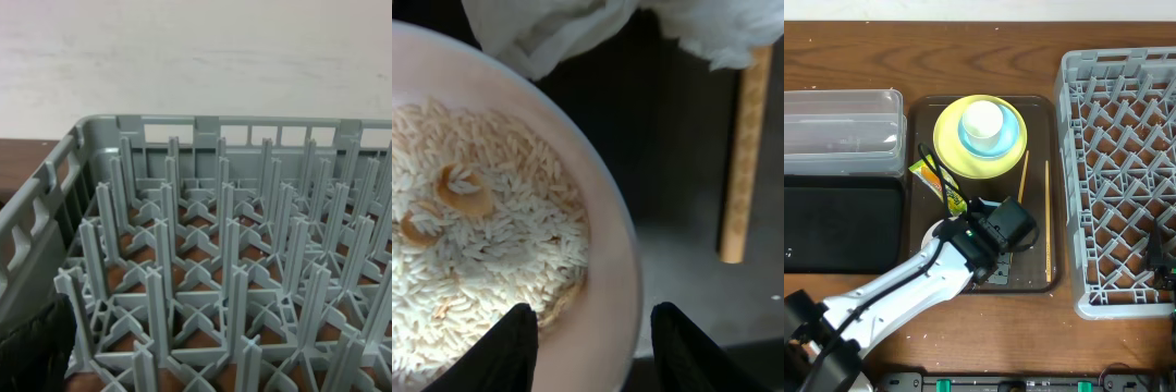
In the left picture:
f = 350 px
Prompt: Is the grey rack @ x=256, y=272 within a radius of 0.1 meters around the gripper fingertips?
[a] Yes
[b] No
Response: [b]

